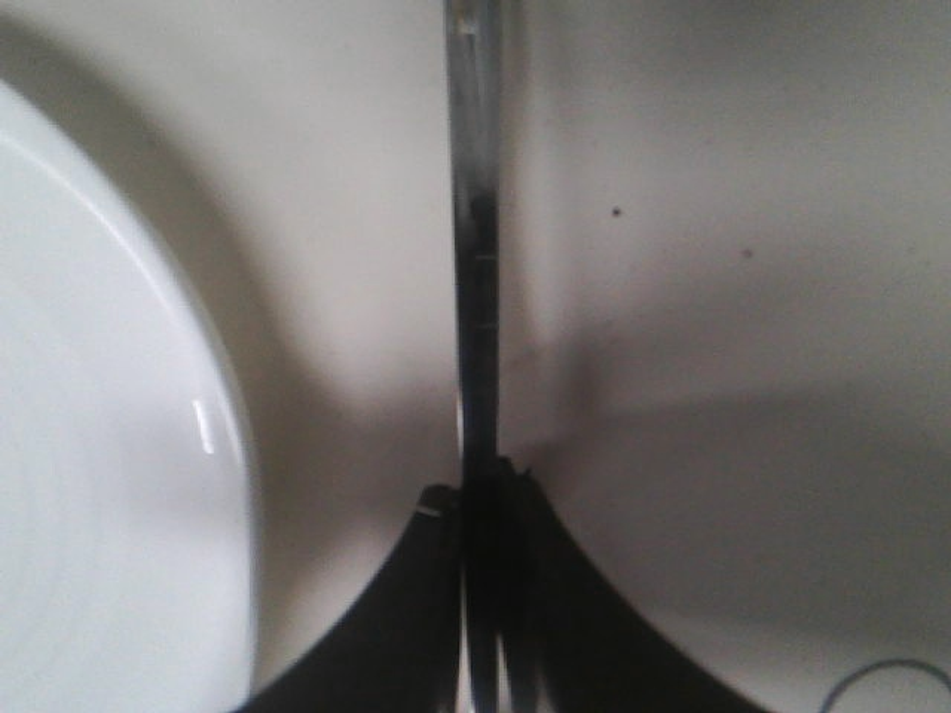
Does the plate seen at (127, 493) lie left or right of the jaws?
Left
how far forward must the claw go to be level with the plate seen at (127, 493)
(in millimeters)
Approx. 21 millimeters
